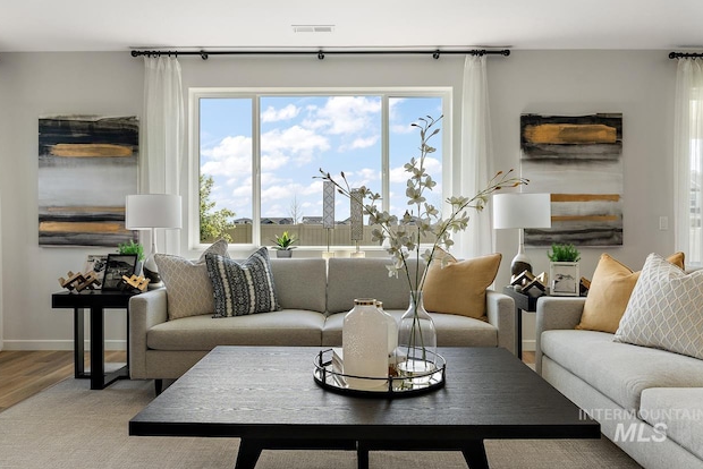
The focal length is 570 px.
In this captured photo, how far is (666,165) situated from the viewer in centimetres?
471

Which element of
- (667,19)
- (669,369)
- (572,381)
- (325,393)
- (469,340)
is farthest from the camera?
(667,19)

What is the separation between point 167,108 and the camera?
15.2 feet

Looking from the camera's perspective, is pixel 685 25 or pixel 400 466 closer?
pixel 400 466

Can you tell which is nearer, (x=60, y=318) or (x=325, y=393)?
(x=325, y=393)

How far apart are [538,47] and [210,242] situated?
10.4ft

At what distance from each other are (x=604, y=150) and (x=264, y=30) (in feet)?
9.45

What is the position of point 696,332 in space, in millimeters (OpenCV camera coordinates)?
(1442, 410, 2393)

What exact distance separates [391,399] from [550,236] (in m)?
3.32

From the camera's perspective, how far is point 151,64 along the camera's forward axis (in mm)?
4636

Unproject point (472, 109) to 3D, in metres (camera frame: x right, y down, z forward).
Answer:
(0.98, -1.02, 4.65)

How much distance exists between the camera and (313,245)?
491cm

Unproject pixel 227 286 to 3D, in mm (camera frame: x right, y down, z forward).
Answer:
(-773, 321, 3540)

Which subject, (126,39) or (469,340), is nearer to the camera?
(469,340)

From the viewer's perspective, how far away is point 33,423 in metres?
2.93

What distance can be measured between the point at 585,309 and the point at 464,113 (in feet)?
7.02

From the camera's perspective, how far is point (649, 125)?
4.71m

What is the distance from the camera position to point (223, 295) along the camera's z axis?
3.52 m

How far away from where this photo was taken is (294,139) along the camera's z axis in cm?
492

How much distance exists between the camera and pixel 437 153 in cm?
490

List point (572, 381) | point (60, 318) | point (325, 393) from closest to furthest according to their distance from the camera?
point (325, 393)
point (572, 381)
point (60, 318)

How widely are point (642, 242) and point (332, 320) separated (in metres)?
2.79

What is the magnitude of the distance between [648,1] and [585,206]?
1.61 m
